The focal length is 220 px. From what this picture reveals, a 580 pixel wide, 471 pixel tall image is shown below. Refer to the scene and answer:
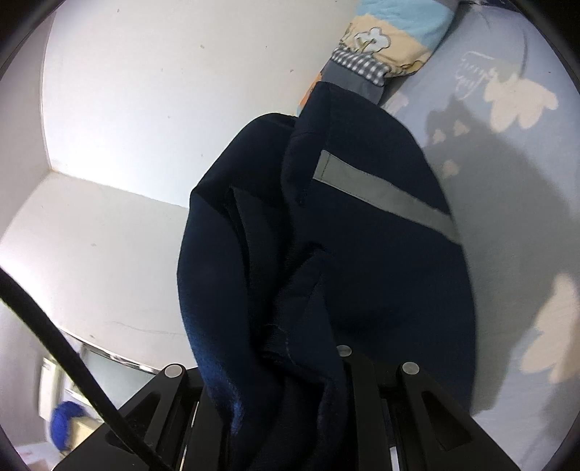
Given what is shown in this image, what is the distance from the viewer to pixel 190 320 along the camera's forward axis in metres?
0.062

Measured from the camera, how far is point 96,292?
0.893 m

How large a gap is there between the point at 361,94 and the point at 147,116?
1.134 meters

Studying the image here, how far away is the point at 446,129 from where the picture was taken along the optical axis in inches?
9.48

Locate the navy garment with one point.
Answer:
[326,254]

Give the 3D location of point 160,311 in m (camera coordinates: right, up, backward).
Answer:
(-0.685, -0.338, -1.048)

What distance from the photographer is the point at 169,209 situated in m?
1.401

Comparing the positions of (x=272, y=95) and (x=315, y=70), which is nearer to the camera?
(x=315, y=70)

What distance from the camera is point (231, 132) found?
1.043 meters

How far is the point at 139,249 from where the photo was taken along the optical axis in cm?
115.6

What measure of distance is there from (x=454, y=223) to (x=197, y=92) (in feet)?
3.838

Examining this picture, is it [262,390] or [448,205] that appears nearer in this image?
[262,390]

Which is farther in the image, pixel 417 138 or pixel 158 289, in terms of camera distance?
pixel 158 289

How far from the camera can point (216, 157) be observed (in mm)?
1161

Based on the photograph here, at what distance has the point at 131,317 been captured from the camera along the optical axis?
0.947 m

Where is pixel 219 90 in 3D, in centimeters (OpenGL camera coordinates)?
(-32.4, 77.2, -84.7)

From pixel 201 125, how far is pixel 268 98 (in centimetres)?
38.6

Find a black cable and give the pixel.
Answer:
(65, 355)
